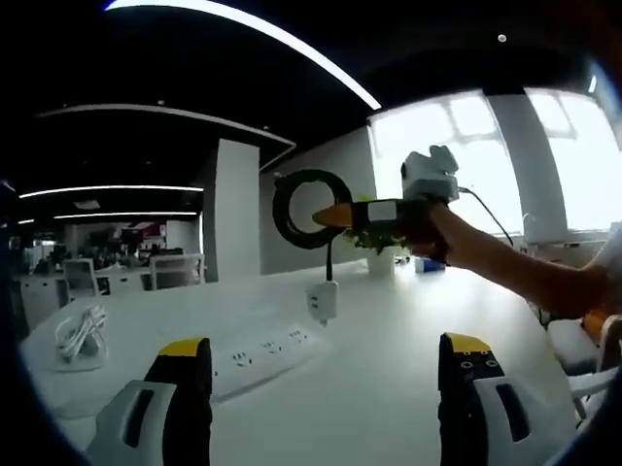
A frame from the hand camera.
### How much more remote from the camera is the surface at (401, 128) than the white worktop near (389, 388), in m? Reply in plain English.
From the viewpoint, the surface at (401, 128) is farther than the white worktop near (389, 388) by approximately 1.98 m.

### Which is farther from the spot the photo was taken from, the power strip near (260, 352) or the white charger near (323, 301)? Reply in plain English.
Of the power strip near (260, 352) and the white charger near (323, 301), the more distant from the viewpoint is the white charger.

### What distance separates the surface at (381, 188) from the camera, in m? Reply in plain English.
From the lens, the surface at (381, 188) is about 2.41 m away.

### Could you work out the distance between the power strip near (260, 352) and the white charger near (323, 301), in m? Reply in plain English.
Going straight from the power strip near (260, 352) to the white charger near (323, 301) covers 0.10 m.

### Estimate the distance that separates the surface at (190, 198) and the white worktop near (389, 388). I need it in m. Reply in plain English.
In the real scene, the surface at (190, 198) and the white worktop near (389, 388) are separated by 5.28 m, point to point.

